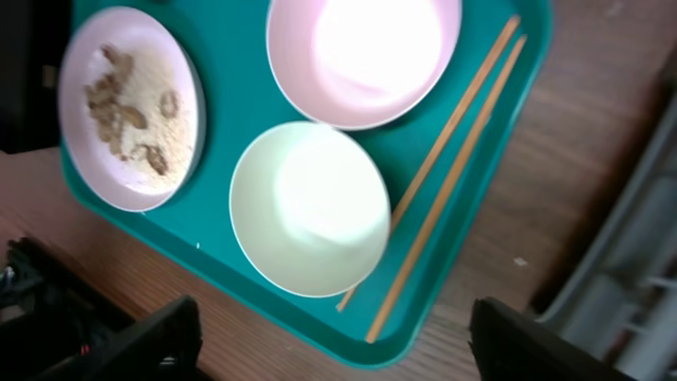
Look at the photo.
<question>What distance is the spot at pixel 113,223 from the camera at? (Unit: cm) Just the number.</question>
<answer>35.7</answer>
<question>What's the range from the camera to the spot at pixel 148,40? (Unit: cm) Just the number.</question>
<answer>31.4</answer>
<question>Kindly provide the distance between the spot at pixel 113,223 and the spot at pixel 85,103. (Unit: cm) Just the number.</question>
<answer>13.0</answer>
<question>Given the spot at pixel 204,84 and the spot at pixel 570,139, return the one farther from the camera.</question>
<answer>spot at pixel 204,84</answer>
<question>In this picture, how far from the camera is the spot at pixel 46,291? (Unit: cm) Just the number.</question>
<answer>40.3</answer>
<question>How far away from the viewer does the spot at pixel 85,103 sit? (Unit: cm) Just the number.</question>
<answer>35.7</answer>
